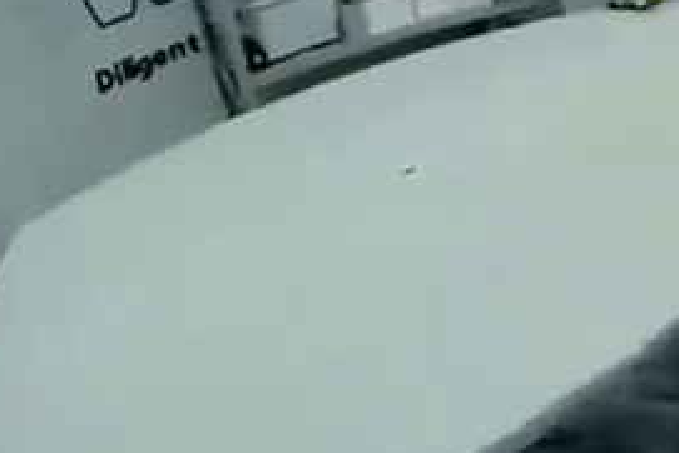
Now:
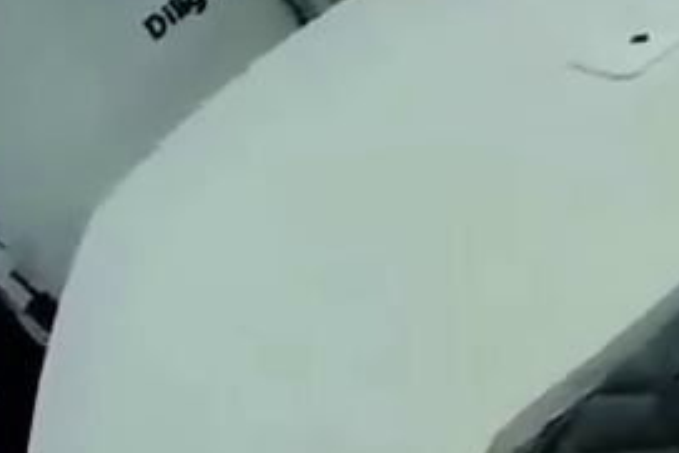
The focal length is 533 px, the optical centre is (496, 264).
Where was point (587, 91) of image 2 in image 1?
[366, 199]
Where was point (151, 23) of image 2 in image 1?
[101, 76]
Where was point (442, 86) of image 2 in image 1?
[292, 186]
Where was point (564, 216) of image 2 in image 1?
[318, 260]
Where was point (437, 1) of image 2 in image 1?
[319, 126]
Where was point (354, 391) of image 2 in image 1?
[184, 330]
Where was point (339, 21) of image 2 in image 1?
[251, 125]
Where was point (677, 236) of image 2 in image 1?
[365, 272]
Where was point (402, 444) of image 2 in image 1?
[198, 351]
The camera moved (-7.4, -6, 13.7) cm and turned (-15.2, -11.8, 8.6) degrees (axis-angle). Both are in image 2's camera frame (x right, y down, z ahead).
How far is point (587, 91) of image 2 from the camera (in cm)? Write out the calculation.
In image 1: (366, 199)
Lens distortion: too large to triangulate
Depth ≈ 23.8 cm
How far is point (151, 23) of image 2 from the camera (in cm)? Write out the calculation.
In image 1: (101, 76)
Lens distortion: too large to triangulate
Depth ≈ 171.9 cm
